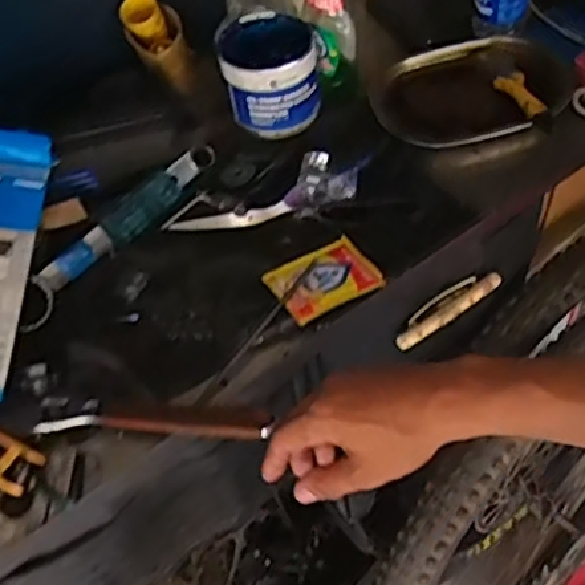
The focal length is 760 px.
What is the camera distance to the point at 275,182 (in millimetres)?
750

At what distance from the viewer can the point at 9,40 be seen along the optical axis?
73.7cm

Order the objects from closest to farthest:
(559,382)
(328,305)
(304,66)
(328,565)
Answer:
(559,382) → (328,305) → (304,66) → (328,565)

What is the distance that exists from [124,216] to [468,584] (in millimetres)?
820

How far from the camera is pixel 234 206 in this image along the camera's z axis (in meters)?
0.751

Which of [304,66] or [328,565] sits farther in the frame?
[328,565]

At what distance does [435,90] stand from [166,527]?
0.543 metres

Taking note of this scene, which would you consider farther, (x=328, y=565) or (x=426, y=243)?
(x=328, y=565)

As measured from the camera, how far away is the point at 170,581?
2.832ft

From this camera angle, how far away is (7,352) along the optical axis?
0.666 meters

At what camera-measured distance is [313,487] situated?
532mm

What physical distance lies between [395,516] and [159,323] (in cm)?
46.8

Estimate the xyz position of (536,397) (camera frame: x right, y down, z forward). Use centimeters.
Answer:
(15.2, 6.5, 46.2)

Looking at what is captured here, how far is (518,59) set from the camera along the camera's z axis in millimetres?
840

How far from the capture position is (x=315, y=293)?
0.679 meters

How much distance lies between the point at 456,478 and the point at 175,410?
0.334 metres

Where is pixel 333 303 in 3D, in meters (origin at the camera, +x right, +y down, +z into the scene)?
(0.037, 0.009, 0.667)

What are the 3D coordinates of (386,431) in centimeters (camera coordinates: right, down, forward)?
(6.2, 9.1, 49.4)

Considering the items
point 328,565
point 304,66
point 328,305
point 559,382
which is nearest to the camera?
point 559,382

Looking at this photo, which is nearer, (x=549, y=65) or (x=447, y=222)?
(x=447, y=222)

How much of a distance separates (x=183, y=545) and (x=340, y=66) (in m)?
0.542

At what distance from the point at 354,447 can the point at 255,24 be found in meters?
0.498

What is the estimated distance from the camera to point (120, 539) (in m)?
0.728
